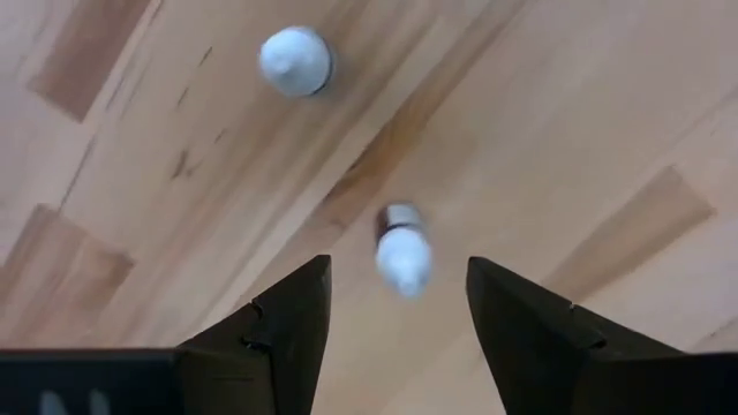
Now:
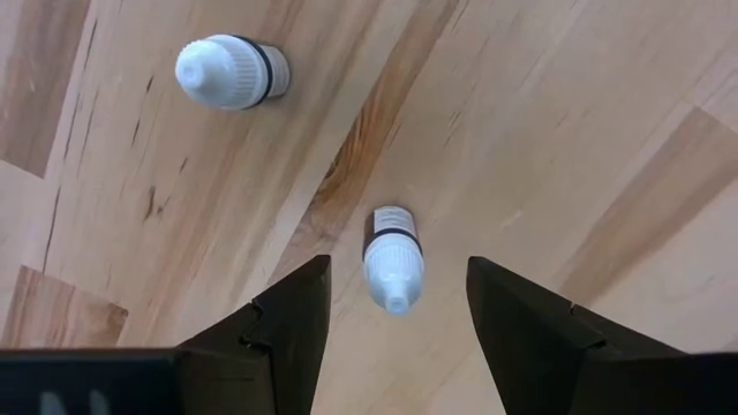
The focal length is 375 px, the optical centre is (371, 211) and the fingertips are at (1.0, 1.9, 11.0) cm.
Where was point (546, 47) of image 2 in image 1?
[573, 77]
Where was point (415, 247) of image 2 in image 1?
[425, 240]
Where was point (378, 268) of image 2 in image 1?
[391, 256]
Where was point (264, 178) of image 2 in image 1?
[294, 160]
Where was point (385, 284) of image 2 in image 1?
[397, 270]
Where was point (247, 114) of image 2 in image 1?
[291, 100]
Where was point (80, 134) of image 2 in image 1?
[128, 89]
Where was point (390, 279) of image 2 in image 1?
[402, 266]
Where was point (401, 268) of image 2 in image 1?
[412, 258]
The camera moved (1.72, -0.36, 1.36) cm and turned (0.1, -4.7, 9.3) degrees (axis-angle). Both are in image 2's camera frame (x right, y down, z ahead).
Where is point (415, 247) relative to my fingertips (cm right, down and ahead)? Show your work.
Match in image 1: (425, 240)
Lens distortion: small
With the camera's turn undone = (425, 240) rotated by (-0.1, 4.7, -9.3) degrees = (461, 229)
Disparity in x = 461 - 415 = 46 px
Pixels from centre = 461 - 371 = 90 px
Depth = (focal length * move right - pixels from centre * move ahead) / disparity = (375 * 1.72 - 90 * 1.36) / 46 = (645 - 122.4) / 46 = 522.6 / 46 = 11.4 cm
Right of the camera = (x - centre x) * depth / focal length = (415 - 371) * 11.4 / 375 = 1.3 cm
Down from the camera = (y - centre y) * depth / focal length = (247 - 211) * 11.4 / 375 = 1.1 cm
Offset = (right, down, depth) - fingertips = (1.3, 1.1, 11.4) - (1.0, 1.9, 11.0) = (0.3, -0.8, 0.4) cm
Between the fingers? maybe
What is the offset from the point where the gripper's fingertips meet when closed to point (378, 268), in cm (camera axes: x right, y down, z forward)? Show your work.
Match in image 1: (391, 256)
Lens distortion: small
With the camera's turn undone = (391, 256) rotated by (-0.1, 4.7, -9.3) degrees = (429, 251)
Disparity in x = 429 - 378 = 51 px
Pixels from centre = 429 - 371 = 58 px
Depth = (focal length * move right - pixels from centre * move ahead) / disparity = (375 * 1.72 - 58 * 1.36) / 51 = (645 - 78.88) / 51 = 566.12 / 51 = 11.1 cm
Right of the camera = (x - centre x) * depth / focal length = (378 - 371) * 11.1 / 375 = 0.2 cm
Down from the camera = (y - centre y) * depth / focal length = (268 - 211) * 11.1 / 375 = 1.7 cm
Offset = (right, down, depth) - fingertips = (0.2, 1.7, 11.1) - (1.0, 1.9, 11.0) = (-0.8, -0.2, 0.1) cm
Between the fingers? yes
